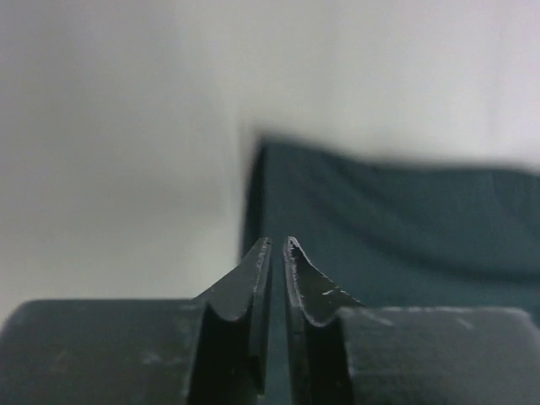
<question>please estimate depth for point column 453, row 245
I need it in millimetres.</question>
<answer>The depth is 236 mm.</answer>
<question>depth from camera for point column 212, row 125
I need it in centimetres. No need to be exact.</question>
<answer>Roughly 17 cm.</answer>
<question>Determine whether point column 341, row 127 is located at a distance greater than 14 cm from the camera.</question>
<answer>yes</answer>
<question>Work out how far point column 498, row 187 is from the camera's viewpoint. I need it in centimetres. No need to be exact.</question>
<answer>Depth: 24 cm.</answer>
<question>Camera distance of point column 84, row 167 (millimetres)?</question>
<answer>Point column 84, row 167 sits about 156 mm away.</answer>
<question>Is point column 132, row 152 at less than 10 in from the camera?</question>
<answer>yes</answer>
